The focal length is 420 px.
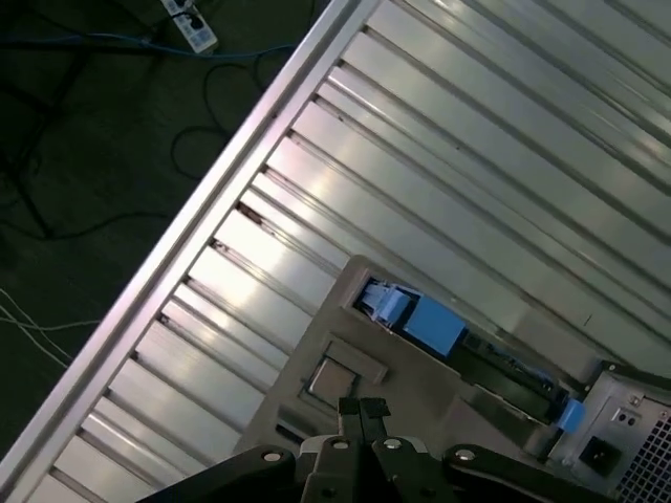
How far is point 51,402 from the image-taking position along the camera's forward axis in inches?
14.05

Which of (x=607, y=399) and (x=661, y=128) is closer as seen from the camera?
(x=607, y=399)

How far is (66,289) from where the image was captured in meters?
1.189

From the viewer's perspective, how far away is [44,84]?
1190 mm

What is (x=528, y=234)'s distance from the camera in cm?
38.0

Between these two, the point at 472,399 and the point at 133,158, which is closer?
the point at 472,399

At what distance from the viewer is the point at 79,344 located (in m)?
1.185

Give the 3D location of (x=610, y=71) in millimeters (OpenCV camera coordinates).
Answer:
(263, -175, 389)

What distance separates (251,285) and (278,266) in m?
0.029

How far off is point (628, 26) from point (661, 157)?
0.129m

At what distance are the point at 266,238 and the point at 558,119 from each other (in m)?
0.292

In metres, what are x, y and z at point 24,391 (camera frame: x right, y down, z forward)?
(-0.882, 0.387, 1.176)

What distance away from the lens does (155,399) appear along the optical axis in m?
0.362

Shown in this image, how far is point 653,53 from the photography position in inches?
15.40

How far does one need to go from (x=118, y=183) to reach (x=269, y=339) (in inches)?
41.31

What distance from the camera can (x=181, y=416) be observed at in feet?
1.188

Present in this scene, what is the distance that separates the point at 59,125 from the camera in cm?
119.8

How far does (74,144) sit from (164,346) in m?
1.107

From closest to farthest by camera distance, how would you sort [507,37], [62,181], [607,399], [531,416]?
[531,416]
[607,399]
[507,37]
[62,181]

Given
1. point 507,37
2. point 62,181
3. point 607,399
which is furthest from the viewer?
point 62,181

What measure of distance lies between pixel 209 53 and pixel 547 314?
3.990ft

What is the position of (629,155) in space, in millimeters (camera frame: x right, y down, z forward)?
(278, -95, 386)
